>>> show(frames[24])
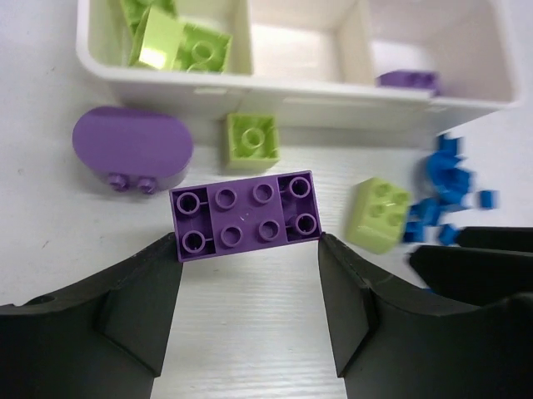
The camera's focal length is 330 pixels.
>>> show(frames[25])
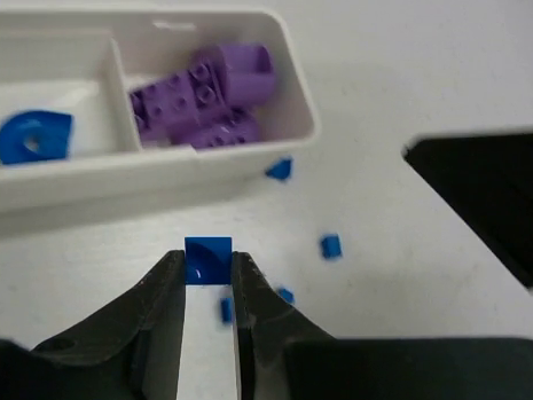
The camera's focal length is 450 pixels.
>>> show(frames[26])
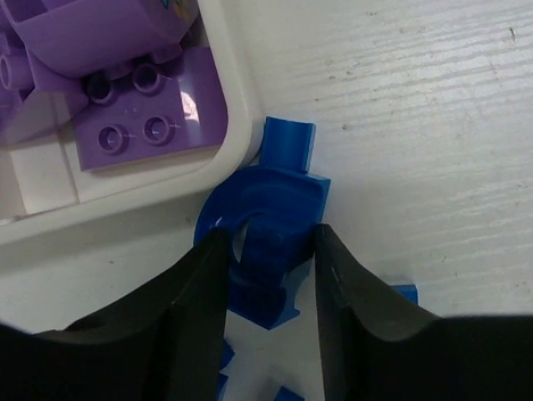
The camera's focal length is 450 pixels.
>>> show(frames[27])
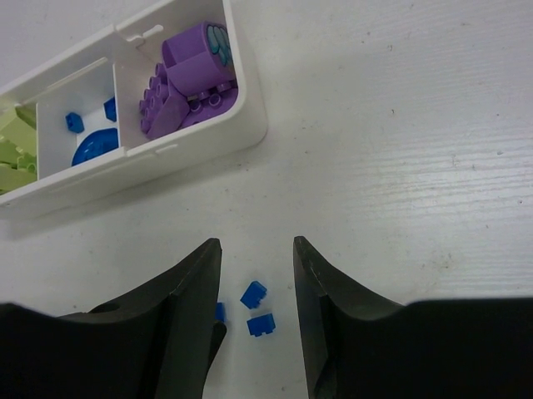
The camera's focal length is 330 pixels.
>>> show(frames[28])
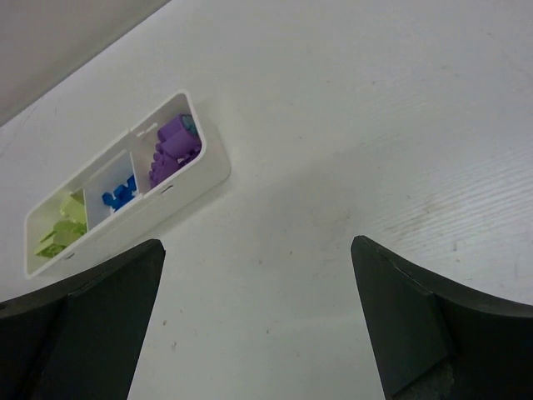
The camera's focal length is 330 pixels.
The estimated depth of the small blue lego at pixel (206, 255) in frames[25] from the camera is 6 in.
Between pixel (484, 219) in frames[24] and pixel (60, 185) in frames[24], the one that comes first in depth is pixel (60, 185) in frames[24].
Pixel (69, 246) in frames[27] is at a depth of 12 in.
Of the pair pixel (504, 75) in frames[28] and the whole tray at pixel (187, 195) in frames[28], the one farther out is the whole tray at pixel (187, 195) in frames[28].
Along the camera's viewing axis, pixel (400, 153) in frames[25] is 15 in out.
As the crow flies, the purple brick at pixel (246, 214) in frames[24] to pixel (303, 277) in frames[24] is 4 in.
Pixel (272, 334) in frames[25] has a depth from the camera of 3 in.
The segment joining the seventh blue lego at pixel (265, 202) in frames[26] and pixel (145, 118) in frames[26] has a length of 2 in.
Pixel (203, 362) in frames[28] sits 12 in from the camera.
